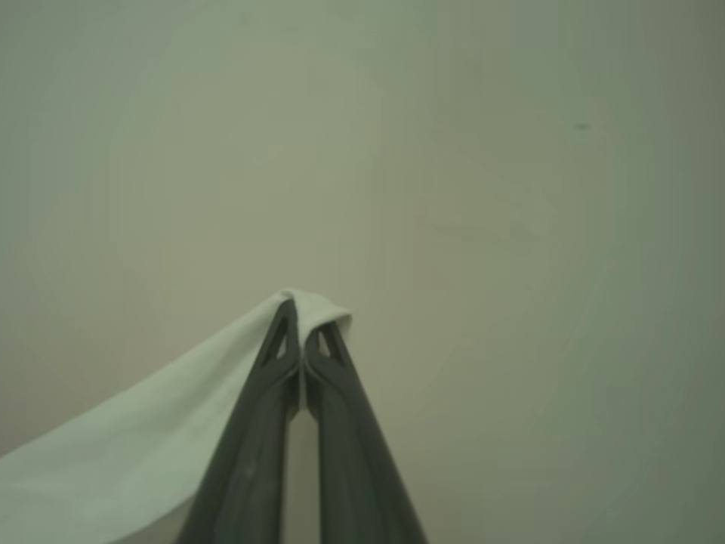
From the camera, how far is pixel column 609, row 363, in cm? 30.9
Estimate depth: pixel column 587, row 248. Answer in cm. 31.3
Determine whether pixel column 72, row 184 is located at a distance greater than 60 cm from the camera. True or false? False
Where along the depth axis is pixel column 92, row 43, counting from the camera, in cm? 32.3
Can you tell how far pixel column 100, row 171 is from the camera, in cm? 32.0
